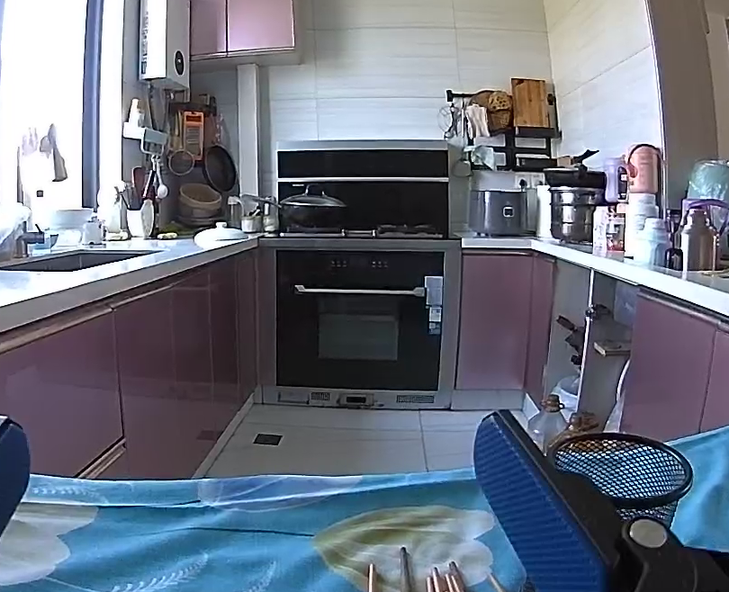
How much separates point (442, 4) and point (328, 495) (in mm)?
3004

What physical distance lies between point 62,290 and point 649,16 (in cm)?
200.1

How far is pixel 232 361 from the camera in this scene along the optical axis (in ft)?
7.18

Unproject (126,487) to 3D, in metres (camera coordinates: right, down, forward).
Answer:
(-0.186, 0.159, 0.401)

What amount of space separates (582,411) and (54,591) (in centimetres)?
185.2

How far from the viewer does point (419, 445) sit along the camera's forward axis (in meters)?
2.21

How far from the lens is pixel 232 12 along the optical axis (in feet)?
8.44

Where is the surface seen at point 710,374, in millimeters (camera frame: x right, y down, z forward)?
(730, 169, 982)

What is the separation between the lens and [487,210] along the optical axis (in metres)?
2.60

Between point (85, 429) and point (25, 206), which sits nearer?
point (85, 429)

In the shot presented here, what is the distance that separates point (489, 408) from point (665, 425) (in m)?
1.41

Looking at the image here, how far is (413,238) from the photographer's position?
2.45m

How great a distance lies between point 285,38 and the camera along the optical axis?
259.5 cm

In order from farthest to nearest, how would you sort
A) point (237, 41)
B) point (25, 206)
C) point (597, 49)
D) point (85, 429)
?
1. point (237, 41)
2. point (597, 49)
3. point (25, 206)
4. point (85, 429)

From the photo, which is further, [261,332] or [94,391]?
[261,332]

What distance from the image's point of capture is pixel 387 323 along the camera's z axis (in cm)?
252.5

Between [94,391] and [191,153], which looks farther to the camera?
[191,153]

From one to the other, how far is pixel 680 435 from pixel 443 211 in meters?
1.92

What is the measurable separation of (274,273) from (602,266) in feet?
4.76

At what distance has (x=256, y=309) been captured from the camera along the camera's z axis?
2.51 metres

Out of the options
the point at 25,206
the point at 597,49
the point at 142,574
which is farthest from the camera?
the point at 597,49

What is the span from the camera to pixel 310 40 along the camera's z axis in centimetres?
284.2

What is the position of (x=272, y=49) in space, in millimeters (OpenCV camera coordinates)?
(-437, -1261, 2620)
